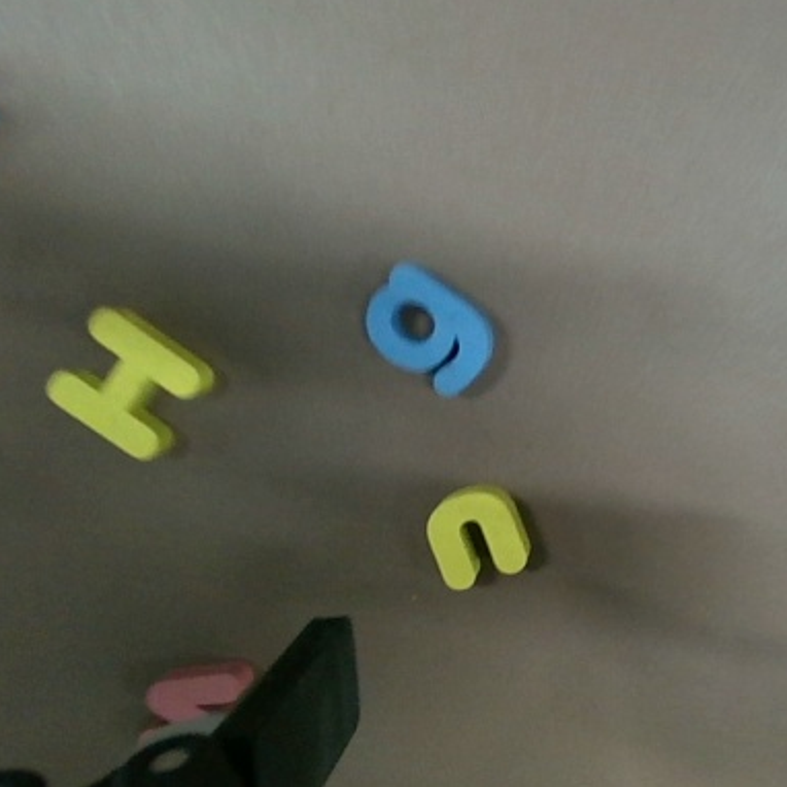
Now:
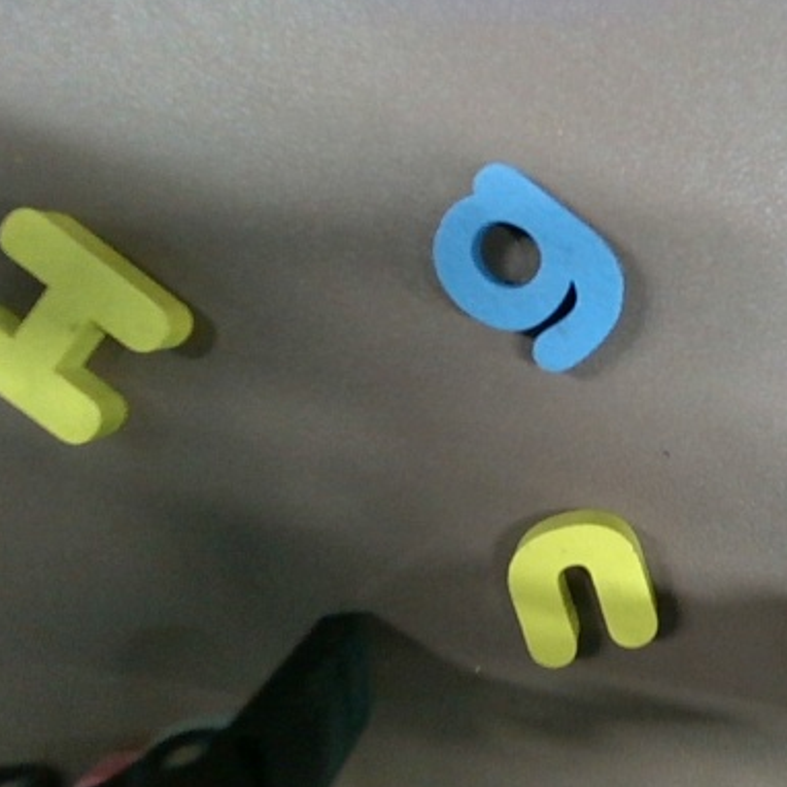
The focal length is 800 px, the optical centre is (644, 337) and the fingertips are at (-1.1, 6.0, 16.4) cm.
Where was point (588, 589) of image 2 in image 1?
[480, 536]
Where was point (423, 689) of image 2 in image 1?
[376, 611]
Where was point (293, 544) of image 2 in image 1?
[287, 519]
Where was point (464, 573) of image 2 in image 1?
[399, 530]
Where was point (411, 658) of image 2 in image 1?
[366, 590]
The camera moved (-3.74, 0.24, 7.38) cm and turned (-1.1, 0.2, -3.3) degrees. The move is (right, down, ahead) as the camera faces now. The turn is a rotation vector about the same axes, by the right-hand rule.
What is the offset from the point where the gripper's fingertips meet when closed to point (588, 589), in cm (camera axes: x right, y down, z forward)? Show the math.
Match in image 1: (480, 536)
Lens distortion: small
With the camera's turn undone = (480, 536) rotated by (1.1, -0.2, 3.3) degrees = (467, 510)
Disparity in x = 467 - 588 = -121 px
Pixels from centre = 467 - 644 = -177 px
Depth = (focal length * move right - pixels from centre * move ahead) / disparity = (800 * (-3.74) - (-177) * 7.38) / (-121) = (-2992 - (-1306.26)) / (-121) = -1685.74 / (-121) = 13.9 cm
Right of the camera = (x - centre x) * depth / focal length = (588 - 644) * 13.9 / 800 = -1.0 cm
Down from the camera = (y - centre y) * depth / focal length = (589 - 337) * 13.9 / 800 = 4.4 cm
Offset = (right, down, depth) - fingertips = (-1.0, 4.4, 13.9) - (-1.1, 6.0, 16.4) = (0.1, -1.6, -2.5) cm
Would closing now pinch that exact spot? no
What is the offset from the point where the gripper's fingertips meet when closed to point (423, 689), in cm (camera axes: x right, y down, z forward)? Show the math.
Match in image 1: (376, 611)
Lens distortion: small
With the camera's turn undone = (376, 611) rotated by (1.1, -0.2, 3.3) degrees = (360, 578)
Disparity in y = 578 - 689 = -111 px
Pixels from centre = 578 - 337 = 241 px
Depth = (focal length * move down - pixels from centre * move ahead) / disparity = (800 * 0.24 - 241 * 7.38) / (-111) = (192 - 1778.58) / (-111) = -1586.58 / (-111) = 14.3 cm
Right of the camera = (x - centre x) * depth / focal length = (423 - 644) * 14.3 / 800 = -4.0 cm
Down from the camera = (y - centre y) * depth / focal length = (689 - 337) * 14.3 / 800 = 6.3 cm
Offset = (right, down, depth) - fingertips = (-4.0, 6.3, 14.3) - (-1.1, 6.0, 16.4) = (-2.9, 0.3, -2.1) cm
Would closing now pinch that exact spot? maybe
